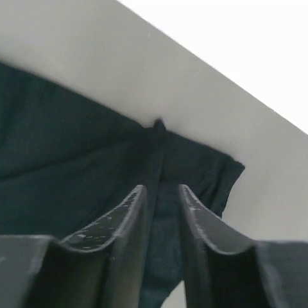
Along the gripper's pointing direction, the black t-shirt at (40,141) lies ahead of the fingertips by 7.5 centimetres.
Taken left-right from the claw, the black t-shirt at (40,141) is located 11.2 centimetres left.
